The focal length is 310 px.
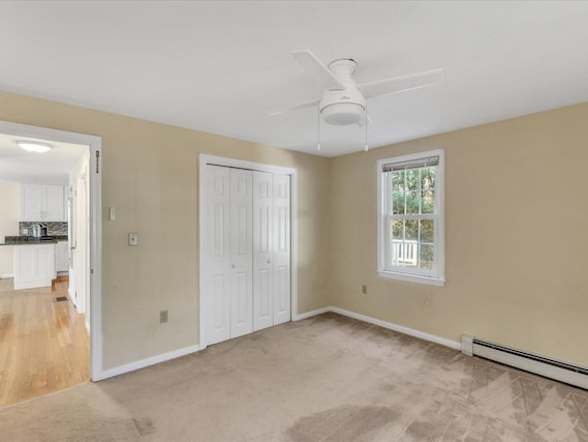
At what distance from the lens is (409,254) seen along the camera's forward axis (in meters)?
3.93

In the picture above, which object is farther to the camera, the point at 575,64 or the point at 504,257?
the point at 504,257

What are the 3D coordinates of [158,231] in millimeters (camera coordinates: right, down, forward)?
(-1359, 105, 3177)

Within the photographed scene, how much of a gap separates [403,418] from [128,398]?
6.93ft

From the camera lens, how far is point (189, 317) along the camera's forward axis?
3.39m

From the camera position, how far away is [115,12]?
1.52 m

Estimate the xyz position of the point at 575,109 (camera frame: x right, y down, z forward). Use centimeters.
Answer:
(241, -95, 266)

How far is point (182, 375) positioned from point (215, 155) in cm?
226

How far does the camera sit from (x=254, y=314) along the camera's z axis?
4030 mm

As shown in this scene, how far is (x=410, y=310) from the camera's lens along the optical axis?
3.84 m

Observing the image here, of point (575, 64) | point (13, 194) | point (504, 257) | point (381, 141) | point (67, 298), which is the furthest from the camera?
point (13, 194)

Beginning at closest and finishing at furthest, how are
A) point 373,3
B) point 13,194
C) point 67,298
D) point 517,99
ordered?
point 373,3
point 517,99
point 67,298
point 13,194

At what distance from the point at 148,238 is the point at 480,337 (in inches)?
138

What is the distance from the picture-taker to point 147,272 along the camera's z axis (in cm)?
309

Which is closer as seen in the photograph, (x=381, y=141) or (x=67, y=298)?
(x=381, y=141)

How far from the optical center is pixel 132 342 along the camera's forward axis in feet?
9.82

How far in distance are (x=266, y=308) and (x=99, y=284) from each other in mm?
2007

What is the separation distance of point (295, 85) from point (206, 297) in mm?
2427

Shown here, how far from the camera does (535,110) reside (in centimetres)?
279

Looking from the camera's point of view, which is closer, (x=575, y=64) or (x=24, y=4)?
(x=24, y=4)

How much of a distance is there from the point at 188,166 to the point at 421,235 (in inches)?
111

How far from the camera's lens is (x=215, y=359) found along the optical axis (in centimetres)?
321

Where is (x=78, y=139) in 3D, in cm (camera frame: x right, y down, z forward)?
(-184, -69, 270)
